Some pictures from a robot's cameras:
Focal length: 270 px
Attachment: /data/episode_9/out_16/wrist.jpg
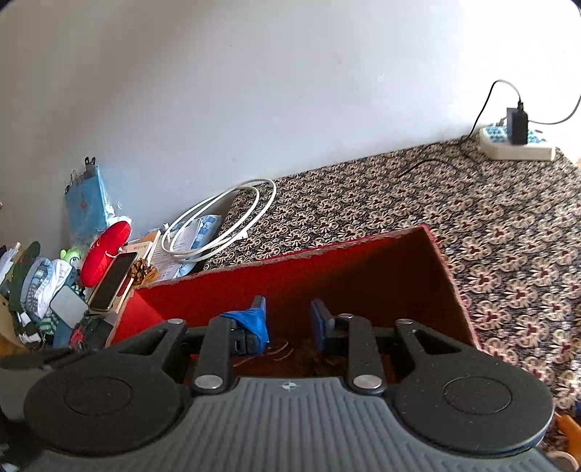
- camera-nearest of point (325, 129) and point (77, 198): point (325, 129)
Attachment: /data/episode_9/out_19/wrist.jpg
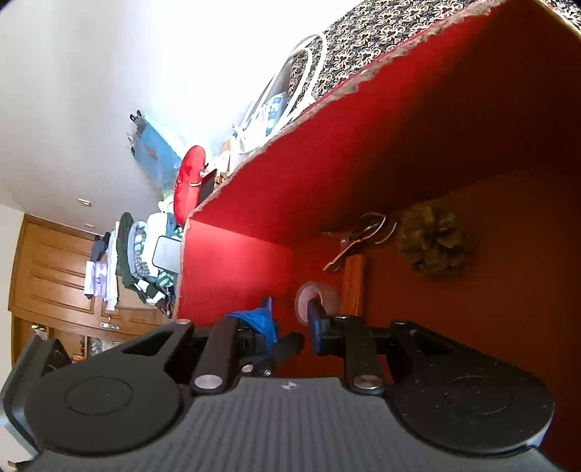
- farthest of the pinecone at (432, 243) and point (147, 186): point (147, 186)
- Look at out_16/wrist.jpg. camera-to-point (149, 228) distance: 747 mm
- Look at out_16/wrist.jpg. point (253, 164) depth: 597 mm
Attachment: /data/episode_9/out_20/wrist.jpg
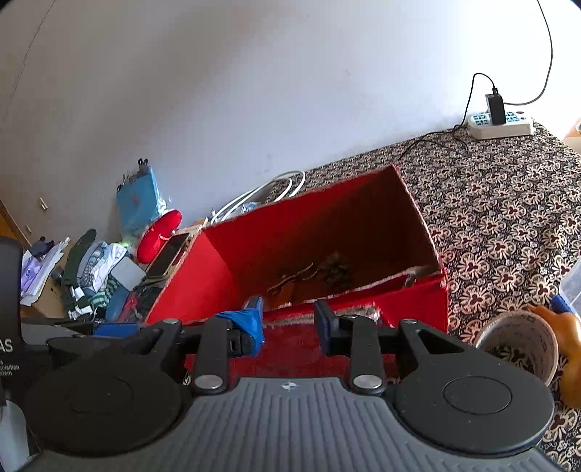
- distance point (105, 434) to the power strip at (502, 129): 681 mm
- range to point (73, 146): 828 mm
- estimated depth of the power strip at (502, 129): 414 mm
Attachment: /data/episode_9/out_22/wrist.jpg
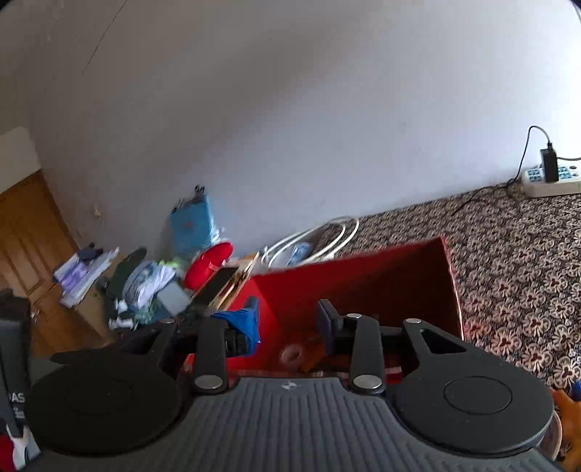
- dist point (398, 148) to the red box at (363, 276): 413 mm
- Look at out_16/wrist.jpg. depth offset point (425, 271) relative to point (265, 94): -308 mm
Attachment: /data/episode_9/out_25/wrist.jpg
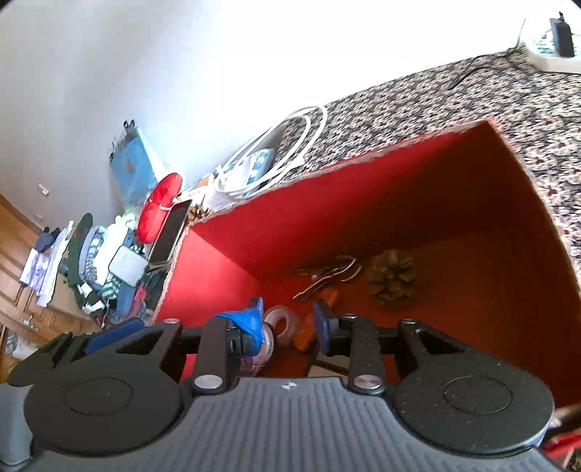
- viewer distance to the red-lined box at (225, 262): 297 mm
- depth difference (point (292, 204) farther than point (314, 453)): 183 mm
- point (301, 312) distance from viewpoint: 272 mm
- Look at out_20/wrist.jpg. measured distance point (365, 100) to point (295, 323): 598 mm
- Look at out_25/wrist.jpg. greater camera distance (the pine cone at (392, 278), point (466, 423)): the pine cone at (392, 278)
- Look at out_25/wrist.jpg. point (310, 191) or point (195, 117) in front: point (310, 191)
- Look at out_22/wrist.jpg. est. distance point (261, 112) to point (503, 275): 689 mm
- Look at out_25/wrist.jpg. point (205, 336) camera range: 76 mm
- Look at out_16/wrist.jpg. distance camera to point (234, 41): 419 mm
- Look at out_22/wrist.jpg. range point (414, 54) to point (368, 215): 445 mm
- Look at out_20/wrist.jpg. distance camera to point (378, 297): 161 mm
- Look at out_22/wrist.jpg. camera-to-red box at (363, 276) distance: 336 mm
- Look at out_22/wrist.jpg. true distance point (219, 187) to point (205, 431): 899 mm
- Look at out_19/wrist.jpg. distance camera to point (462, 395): 45 mm
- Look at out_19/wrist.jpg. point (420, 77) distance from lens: 89 mm
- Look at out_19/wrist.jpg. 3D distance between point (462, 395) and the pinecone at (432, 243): 113 mm
